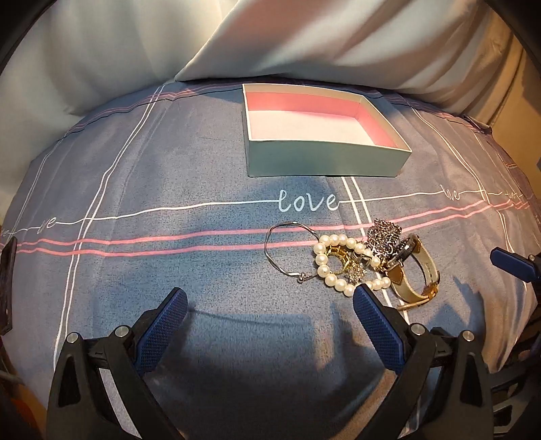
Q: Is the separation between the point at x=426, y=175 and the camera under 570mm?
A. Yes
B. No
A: A
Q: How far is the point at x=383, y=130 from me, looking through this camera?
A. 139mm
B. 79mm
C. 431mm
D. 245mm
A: D
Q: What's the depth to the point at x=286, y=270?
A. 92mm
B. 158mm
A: B
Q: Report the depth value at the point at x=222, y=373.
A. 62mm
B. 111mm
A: B
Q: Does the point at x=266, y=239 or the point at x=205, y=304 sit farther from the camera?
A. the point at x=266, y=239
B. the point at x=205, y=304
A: A
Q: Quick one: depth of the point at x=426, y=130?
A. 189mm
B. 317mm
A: B
